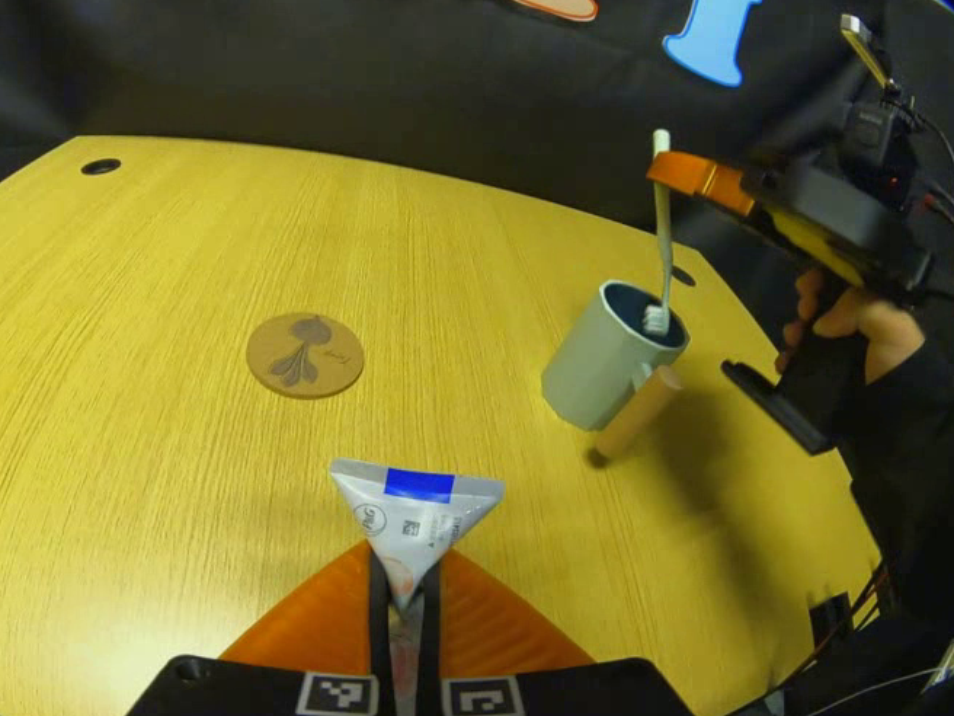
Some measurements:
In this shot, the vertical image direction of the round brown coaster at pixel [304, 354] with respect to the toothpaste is up.
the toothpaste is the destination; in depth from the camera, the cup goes closer
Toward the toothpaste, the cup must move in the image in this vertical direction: down.
